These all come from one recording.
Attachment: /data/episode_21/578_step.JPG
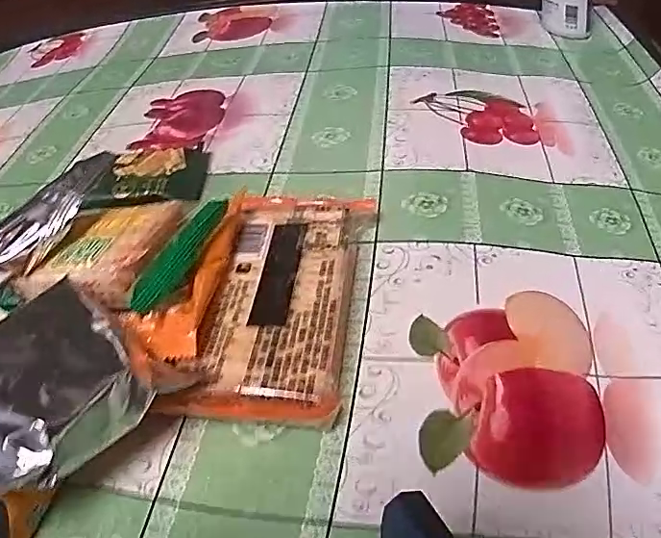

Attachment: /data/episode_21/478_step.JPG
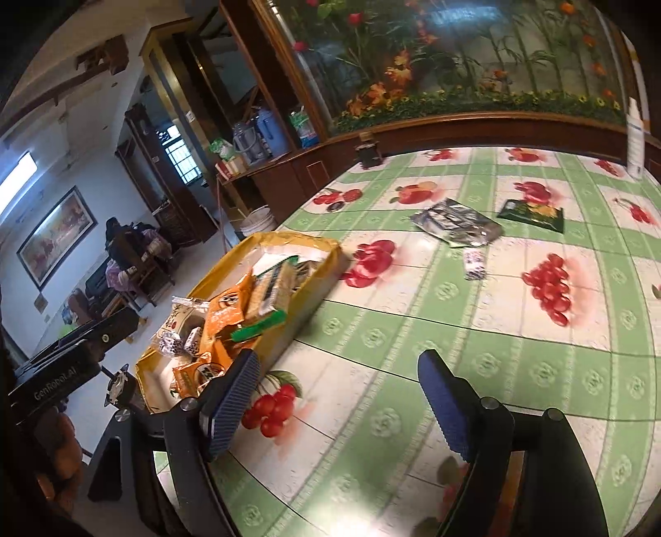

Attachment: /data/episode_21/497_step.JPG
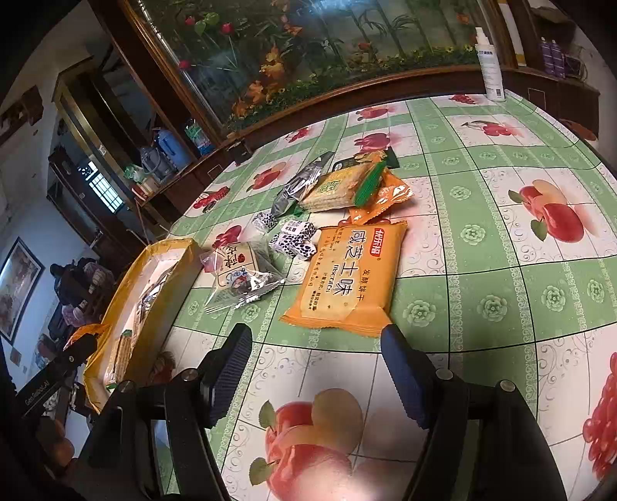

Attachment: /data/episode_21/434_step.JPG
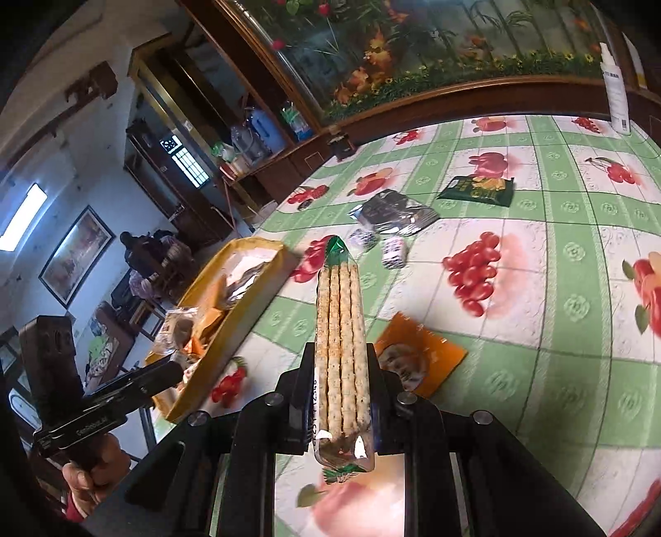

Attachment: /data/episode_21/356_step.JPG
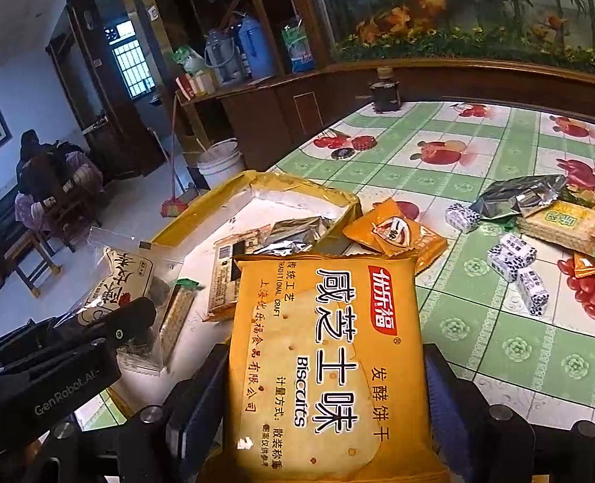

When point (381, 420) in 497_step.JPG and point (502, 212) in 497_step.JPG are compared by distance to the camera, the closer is point (381, 420) in 497_step.JPG.
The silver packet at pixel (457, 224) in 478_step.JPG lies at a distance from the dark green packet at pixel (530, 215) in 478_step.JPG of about 10.8 cm.
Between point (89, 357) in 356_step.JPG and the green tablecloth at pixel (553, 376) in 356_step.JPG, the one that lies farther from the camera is the green tablecloth at pixel (553, 376) in 356_step.JPG.
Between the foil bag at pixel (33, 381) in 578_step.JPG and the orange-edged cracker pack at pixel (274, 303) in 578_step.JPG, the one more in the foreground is the foil bag.
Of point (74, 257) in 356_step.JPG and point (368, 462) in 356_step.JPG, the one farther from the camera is point (74, 257) in 356_step.JPG.
